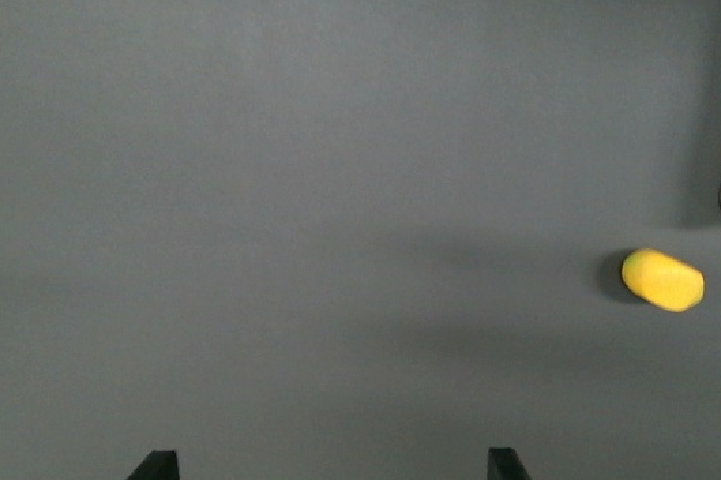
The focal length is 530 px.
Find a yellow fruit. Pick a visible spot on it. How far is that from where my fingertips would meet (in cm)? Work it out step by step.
Where the fingertips would meet: pixel (328, 450), depth ≈ 16.3 cm
Yellow fruit: pixel (661, 280), depth ≈ 50.6 cm
Forward = object depth - fingertip depth = 50.6 - 16.3 = 34.3 cm
Right of the fingertips ≈ 29.5 cm
Down from the fingertips ≈ -5.3 cm
Straight-line distance = √(forward² + right² + down²) = √(34.3² + 29.5² + (-5.3)²) = 45.6 cm
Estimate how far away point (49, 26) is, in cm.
50.0
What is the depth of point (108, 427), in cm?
64.4
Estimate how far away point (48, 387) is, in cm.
62.9
